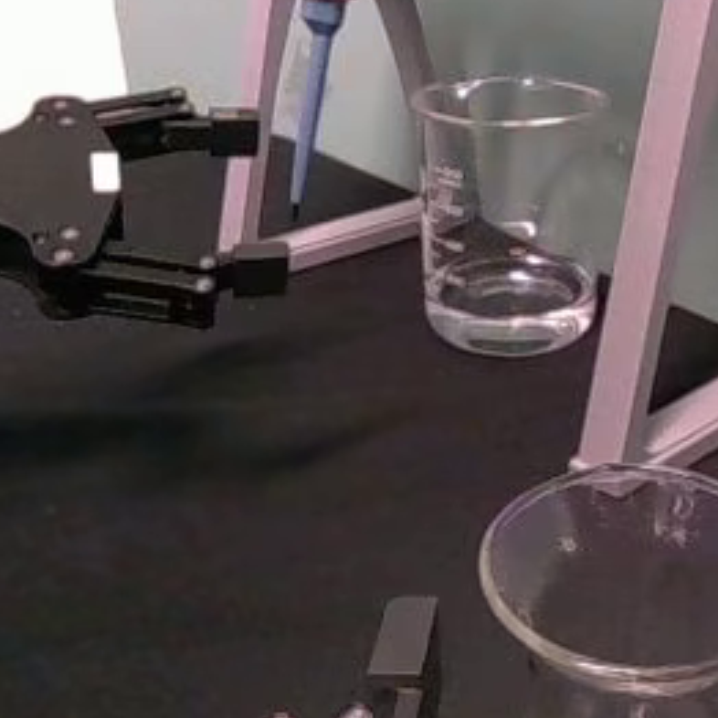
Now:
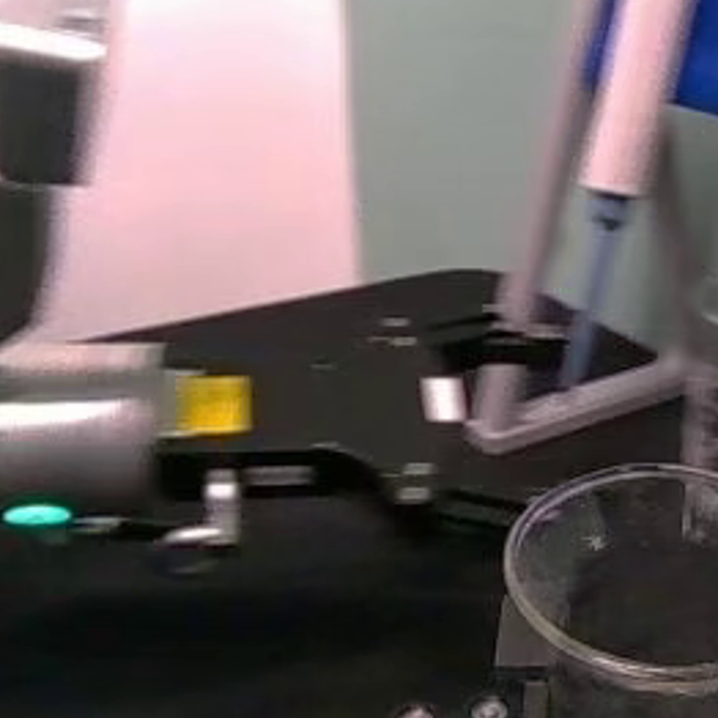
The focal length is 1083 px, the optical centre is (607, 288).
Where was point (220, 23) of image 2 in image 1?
out of view
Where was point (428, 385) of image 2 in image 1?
[94, 160]
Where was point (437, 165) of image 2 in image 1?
[199, 24]
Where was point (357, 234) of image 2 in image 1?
hidden
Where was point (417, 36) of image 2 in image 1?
out of view
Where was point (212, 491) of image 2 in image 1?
out of view
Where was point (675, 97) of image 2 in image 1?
out of view
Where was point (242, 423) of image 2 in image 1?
out of view
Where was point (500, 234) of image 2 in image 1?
hidden
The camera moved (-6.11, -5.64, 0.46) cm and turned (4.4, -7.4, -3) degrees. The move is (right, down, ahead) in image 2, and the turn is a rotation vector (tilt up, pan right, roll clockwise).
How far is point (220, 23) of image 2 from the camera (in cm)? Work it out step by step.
In image 1: out of view, so can't triangulate
Estimated depth ≈ 94.4 cm
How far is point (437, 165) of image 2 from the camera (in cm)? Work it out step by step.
In image 1: (199, 24)
Lens distortion: small
With the camera's turn undone = (199, 24) rotated by (-4.4, 7.4, 3) degrees = (368, 103)
Shift in x = 368 − 437 = -69 px
Pixels from centre = 368 − 607 = -239 px
Depth = (focal length × move right − pixels from centre × move ahead) ÷ shift = (1083 × (-6.11) − (-239) × 0.46) ÷ (-69) = (-6617.13 − (-109.94)) ÷ (-69) = -6507.19 ÷ (-69) = 94.3 cm
